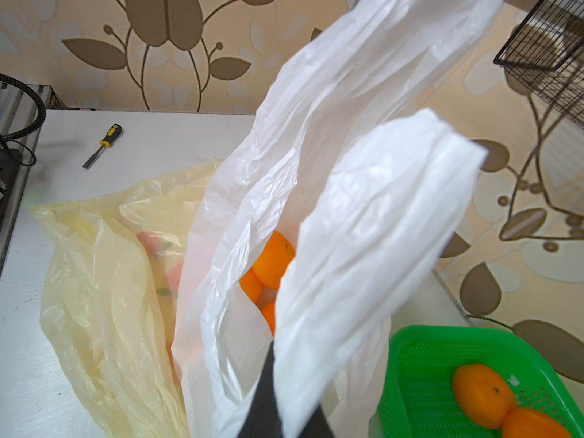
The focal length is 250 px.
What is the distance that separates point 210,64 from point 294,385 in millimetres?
725

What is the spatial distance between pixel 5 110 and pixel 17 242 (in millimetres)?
323

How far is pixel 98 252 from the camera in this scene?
30.1 centimetres

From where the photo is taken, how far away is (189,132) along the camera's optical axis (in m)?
0.591

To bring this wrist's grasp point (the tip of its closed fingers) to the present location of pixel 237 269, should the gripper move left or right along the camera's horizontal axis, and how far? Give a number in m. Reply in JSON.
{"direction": "left", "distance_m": 0.025}

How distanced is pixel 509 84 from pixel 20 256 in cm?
78.9

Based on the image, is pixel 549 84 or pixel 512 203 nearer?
pixel 549 84

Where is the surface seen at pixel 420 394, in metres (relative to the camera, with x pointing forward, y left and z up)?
(0.382, -0.191, -0.246)

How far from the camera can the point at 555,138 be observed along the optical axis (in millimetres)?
377

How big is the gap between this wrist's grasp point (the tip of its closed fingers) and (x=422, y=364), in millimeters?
387

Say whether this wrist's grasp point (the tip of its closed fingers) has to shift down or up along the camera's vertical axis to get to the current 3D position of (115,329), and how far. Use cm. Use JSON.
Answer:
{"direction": "down", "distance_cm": 6.7}

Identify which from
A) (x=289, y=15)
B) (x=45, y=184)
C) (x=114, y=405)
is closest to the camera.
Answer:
(x=114, y=405)

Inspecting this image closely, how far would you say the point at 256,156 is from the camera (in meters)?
0.144

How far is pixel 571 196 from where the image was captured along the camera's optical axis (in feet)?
1.224

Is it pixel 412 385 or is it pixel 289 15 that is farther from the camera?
pixel 289 15

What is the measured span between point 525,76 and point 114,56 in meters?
0.792

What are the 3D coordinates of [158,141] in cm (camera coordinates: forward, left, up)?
(54.1, 30.6, 16.6)

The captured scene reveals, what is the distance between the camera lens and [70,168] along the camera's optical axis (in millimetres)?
438

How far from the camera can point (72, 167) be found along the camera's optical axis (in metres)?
0.440

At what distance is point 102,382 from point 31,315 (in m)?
0.148

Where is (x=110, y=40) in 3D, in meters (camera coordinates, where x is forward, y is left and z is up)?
(0.516, 0.403, 0.368)

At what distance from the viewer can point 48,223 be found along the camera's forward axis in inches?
12.55

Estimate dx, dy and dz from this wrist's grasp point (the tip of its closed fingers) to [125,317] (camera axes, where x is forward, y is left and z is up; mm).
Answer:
(177, 186, -56)

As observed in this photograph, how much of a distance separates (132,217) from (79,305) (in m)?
0.142

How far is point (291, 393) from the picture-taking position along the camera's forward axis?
2.50 inches

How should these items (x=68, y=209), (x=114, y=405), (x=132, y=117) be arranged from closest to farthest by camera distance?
(x=114, y=405) < (x=68, y=209) < (x=132, y=117)

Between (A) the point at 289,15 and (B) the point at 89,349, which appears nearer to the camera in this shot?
(B) the point at 89,349
